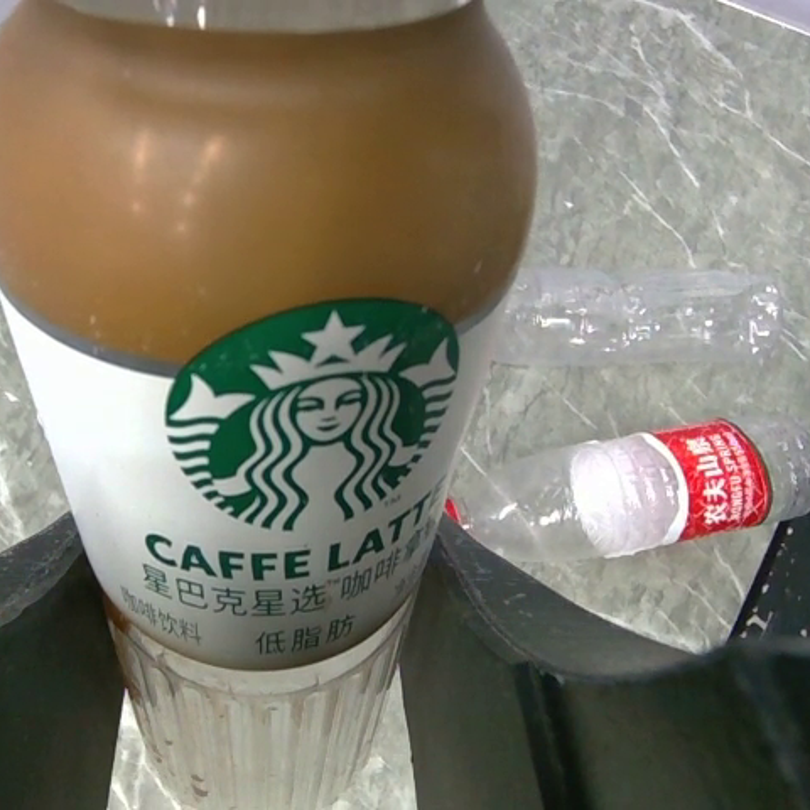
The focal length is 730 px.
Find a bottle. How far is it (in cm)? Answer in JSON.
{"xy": [635, 493], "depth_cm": 39.7}
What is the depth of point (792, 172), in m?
0.540
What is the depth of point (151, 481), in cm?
7.2
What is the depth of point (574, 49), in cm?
59.2
